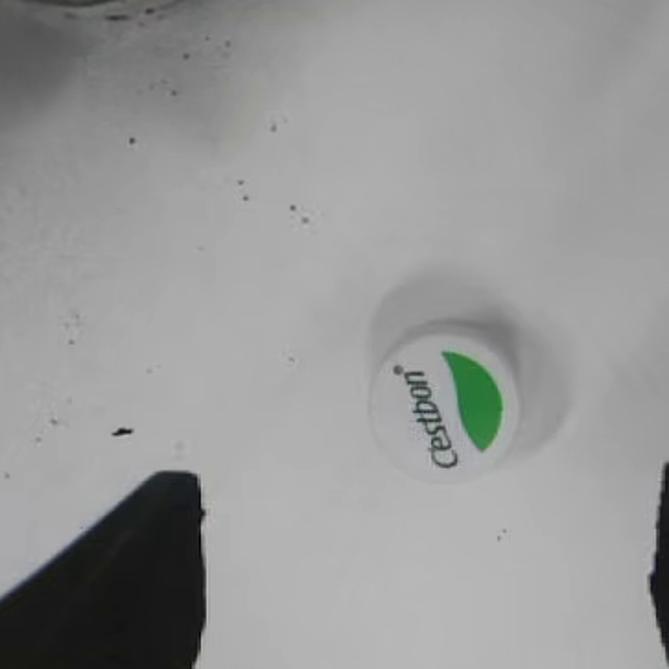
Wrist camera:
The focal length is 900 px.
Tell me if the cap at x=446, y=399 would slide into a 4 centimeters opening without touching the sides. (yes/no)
yes
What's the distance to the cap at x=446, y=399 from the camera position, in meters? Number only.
0.176
